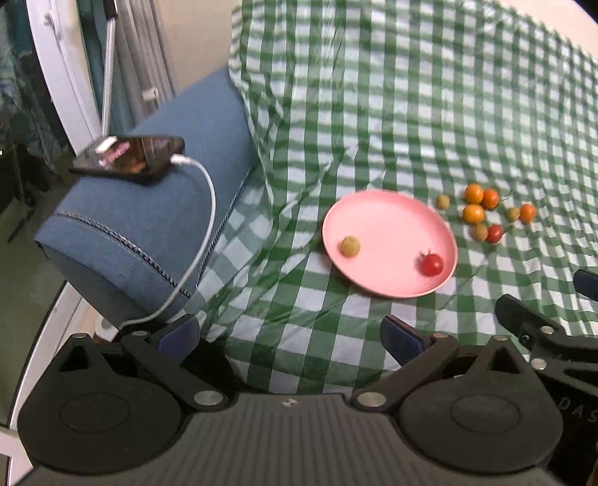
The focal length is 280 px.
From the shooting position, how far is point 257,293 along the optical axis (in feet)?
1.077

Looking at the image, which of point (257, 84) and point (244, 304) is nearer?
point (244, 304)

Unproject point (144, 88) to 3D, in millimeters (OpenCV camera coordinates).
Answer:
(-438, -480, 643)

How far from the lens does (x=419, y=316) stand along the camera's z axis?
31.2cm

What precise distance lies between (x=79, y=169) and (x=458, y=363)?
39.0cm

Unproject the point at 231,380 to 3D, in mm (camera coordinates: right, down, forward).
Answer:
(-67, 146, 283)

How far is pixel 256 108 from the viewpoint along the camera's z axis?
1.476 feet

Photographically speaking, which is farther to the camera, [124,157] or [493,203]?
[493,203]

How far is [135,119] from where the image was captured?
687 mm

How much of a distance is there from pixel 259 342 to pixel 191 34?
1.001 metres

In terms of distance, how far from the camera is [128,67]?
56.7 cm

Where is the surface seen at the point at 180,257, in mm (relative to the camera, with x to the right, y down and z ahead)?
(-113, 8, 266)

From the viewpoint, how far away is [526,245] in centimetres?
36.5

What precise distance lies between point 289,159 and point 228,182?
0.587 ft

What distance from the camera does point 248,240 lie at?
357 millimetres

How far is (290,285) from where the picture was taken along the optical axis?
1.139ft

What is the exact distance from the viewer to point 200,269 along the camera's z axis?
0.311 meters

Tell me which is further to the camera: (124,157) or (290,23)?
(290,23)

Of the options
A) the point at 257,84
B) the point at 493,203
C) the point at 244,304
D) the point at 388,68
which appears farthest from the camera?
the point at 388,68

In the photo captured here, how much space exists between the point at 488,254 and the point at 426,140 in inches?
12.44

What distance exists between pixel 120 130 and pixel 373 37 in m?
0.742

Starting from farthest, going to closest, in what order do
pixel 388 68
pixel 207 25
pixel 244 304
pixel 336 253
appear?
pixel 207 25 → pixel 388 68 → pixel 336 253 → pixel 244 304

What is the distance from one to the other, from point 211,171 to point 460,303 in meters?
0.366
